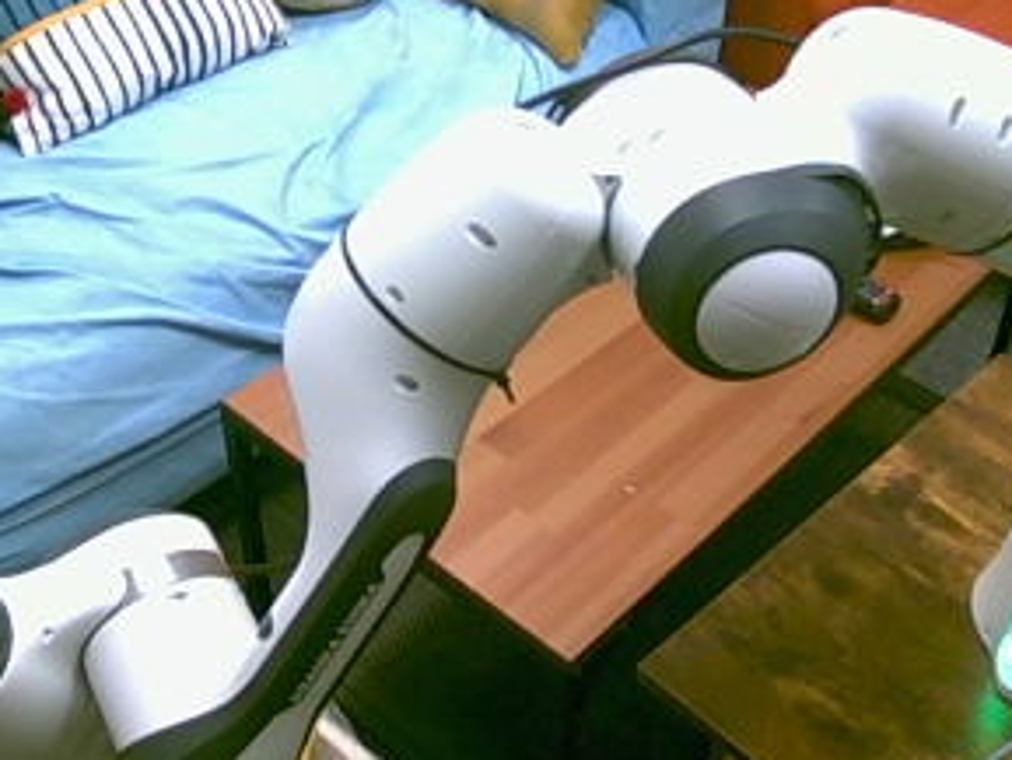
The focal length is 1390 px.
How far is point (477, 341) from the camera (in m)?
0.686
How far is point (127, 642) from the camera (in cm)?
74.5
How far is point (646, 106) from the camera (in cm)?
71.5
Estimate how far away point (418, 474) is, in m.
0.688
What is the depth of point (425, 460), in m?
0.693
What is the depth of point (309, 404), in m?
0.699
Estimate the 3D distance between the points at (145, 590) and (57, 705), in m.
0.075
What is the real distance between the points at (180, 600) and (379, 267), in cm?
22.9
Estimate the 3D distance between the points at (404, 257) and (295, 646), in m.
0.204
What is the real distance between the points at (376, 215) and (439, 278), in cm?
5.1
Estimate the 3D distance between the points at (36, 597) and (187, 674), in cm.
9.2
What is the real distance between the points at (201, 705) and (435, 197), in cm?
29.1
